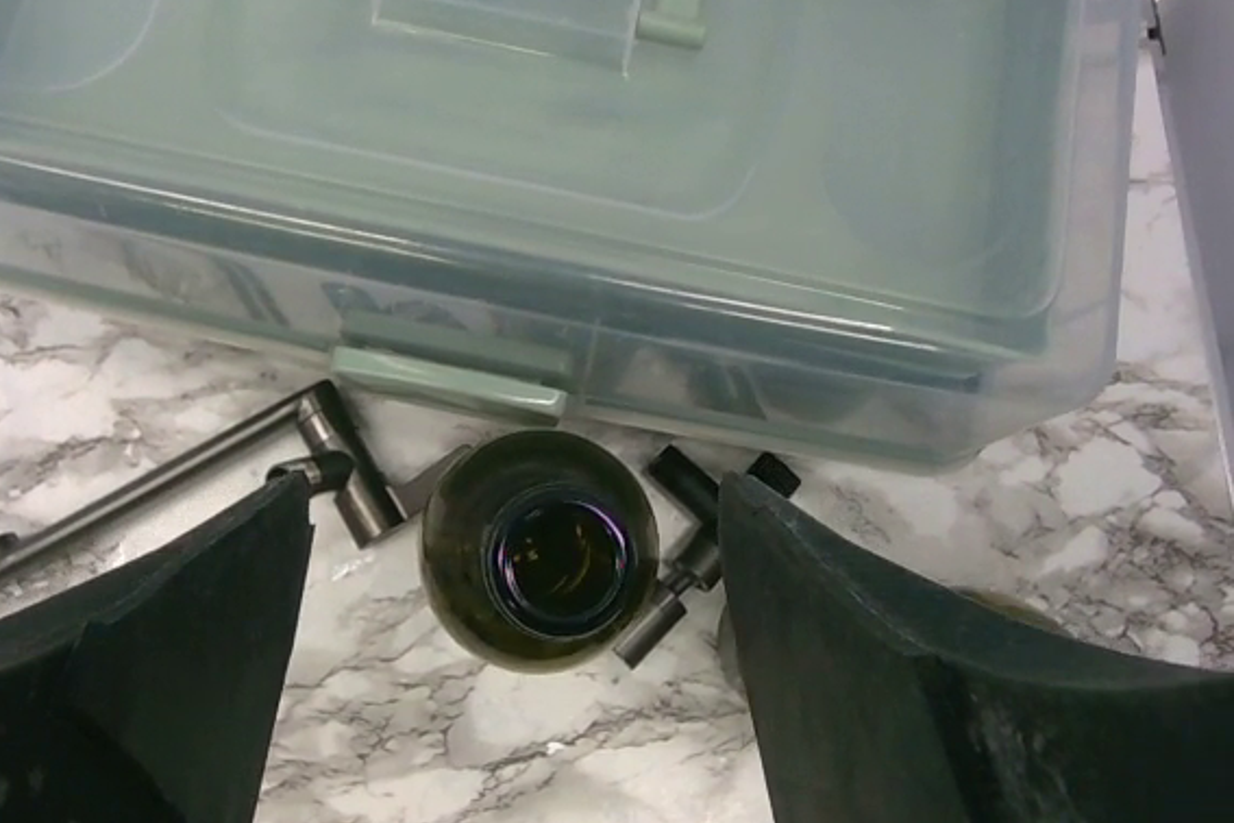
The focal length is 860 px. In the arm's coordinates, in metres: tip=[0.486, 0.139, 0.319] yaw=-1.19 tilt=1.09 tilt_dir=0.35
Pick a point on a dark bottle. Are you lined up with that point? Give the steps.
Dark bottle: at (540, 534)
Where the gripper would land if lowered straight down: (510, 498)
Error right in the picture ≈ 0.005 m
Error up in the picture ≈ -0.006 m
Picture right, in the arm's axes = (cos(yaw), sin(yaw)) = (cos(-1.19), sin(-1.19)) = (0.372, -0.928)
Picture up, in the arm's axes = (-sin(yaw), cos(yaw)) = (0.928, 0.372)
Move = error right * picture right + error up * picture up = 0.005 * (0.372, -0.928) + (-0.006) * (0.928, 0.372) = (-0.004, -0.007) m
Target = tip + move = (0.486, 0.139) + (-0.004, -0.007) = (0.482, 0.132) m
Distance to move = sqrt((-0.004)^2 + (-0.007)^2) = 0.008 m
Lined up (within 0.02 m)? 0.008 < 0.02, so yes
